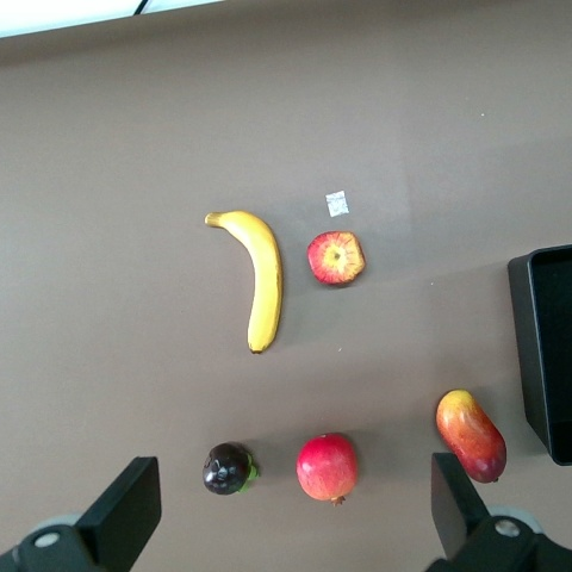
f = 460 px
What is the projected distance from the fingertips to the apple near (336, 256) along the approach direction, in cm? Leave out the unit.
38.6
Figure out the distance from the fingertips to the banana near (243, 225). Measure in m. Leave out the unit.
0.449
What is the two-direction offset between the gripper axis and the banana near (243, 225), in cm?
left: 9.6 and up: 10.7
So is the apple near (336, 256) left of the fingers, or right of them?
right
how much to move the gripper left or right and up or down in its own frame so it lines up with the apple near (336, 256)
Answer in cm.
right: 2.0 and up: 6.9
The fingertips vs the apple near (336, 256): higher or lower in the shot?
lower
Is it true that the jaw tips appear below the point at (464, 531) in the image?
no
